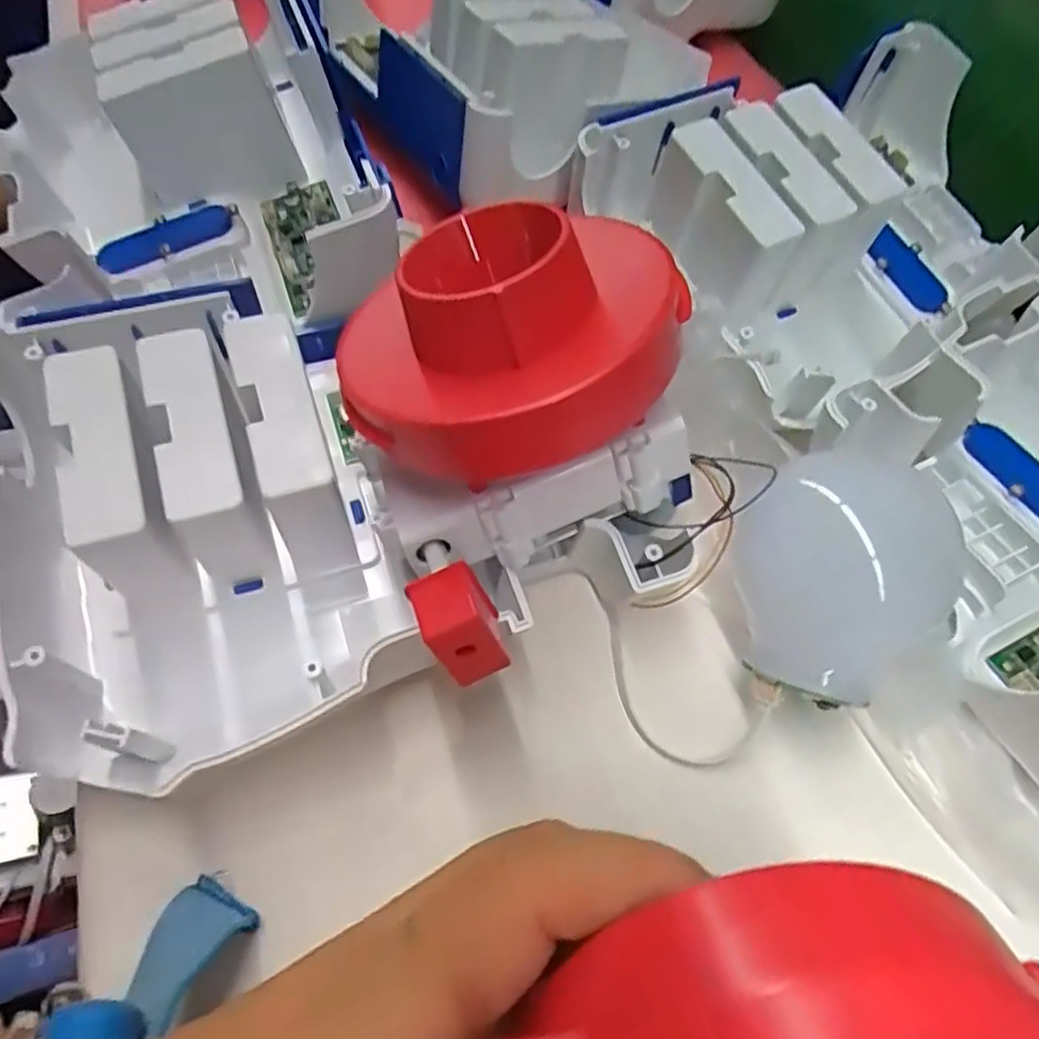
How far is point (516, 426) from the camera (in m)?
0.151
